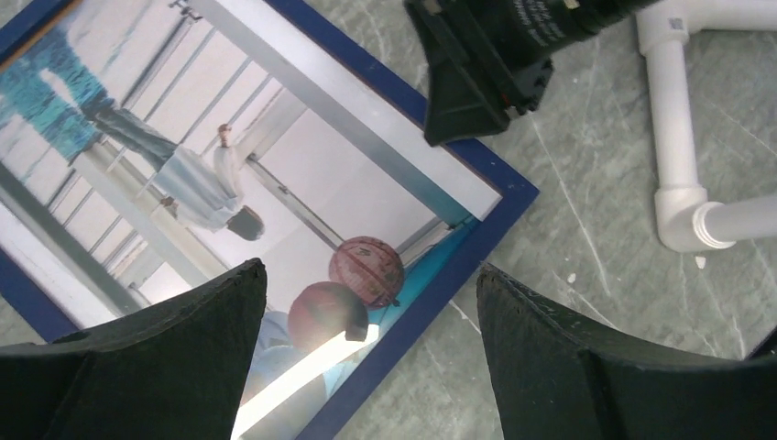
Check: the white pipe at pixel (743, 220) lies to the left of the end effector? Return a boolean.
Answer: False
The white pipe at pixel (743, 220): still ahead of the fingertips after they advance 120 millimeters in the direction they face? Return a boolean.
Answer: False
